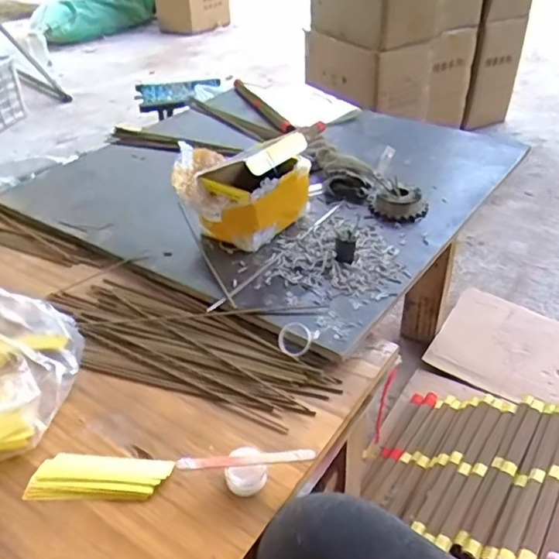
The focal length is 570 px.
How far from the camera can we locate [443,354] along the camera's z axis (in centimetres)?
118.4

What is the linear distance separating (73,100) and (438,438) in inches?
91.93

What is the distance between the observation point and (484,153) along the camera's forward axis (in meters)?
1.011

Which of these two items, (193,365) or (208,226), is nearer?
(193,365)

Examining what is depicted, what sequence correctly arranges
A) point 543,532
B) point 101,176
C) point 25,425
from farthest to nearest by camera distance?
point 101,176, point 543,532, point 25,425

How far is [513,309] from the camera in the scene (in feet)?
4.287

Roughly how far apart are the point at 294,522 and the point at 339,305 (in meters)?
0.285

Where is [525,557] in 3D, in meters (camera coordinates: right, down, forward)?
(0.299, 0.339, 0.688)

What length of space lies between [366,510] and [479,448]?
56.1 cm

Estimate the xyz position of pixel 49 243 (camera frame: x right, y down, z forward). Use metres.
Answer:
(-0.341, -0.053, 0.836)

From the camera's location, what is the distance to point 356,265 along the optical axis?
29.27 inches

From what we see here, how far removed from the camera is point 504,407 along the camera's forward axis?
0.944 m

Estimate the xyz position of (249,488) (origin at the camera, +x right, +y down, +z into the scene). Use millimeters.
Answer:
(-26, 183, 496)

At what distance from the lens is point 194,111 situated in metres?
1.226

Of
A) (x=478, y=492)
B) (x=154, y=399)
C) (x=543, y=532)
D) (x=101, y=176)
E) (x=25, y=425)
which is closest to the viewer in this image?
(x=25, y=425)

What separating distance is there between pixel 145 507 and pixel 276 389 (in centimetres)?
17.3

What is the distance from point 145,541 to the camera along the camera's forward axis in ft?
1.550

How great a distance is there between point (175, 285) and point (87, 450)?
254 mm

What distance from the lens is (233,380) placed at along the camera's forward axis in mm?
608

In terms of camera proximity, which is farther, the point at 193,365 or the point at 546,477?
the point at 546,477

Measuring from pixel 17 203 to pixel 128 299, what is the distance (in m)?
0.413

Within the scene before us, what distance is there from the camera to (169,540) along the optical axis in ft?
1.554

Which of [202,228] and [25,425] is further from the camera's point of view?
[202,228]
